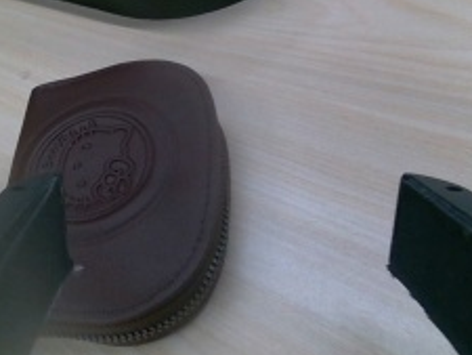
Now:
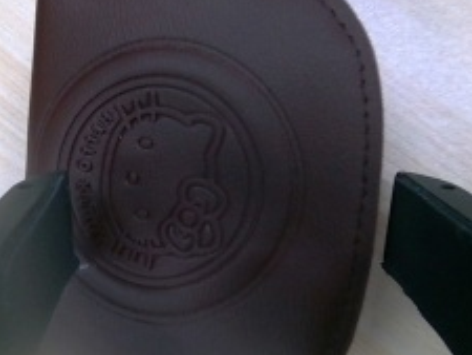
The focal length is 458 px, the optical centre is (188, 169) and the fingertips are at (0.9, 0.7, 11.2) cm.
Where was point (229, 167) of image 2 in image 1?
[135, 148]
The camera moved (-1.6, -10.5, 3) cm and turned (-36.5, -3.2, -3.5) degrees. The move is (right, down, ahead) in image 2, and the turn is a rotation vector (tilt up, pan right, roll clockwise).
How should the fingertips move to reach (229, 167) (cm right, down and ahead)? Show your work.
In image 1: (135, 148)
Lens distortion: small
Corrected for the turn = (135, 148) rotated by (36.5, 3.2, 3.5) degrees = (163, -206)
Shift in y = -206 - 167 = -373 px
Pixels from centre = -206 - 169 = -375 px
Depth = (focal length * move down - pixels from centre * move ahead) / shift = (458 * (-10.5) - (-375) * 3) / (-373) = (-4809 - (-1125)) / (-373) = -3684 / (-373) = 9.9 cm
Right of the camera = (x - centre x) * depth / focal length = (229 - 188) * 9.9 / 458 = 0.9 cm
Down from the camera = (y - centre y) * depth / focal length = (167 - 169) * 9.9 / 458 = 0.0 cm
From the fingertips = (right, down, depth) - fingertips = (0.9, 0.0, 9.9) - (0.9, 0.7, 11.2) = (0.0, -0.7, -1.3) cm
Between the fingers? maybe
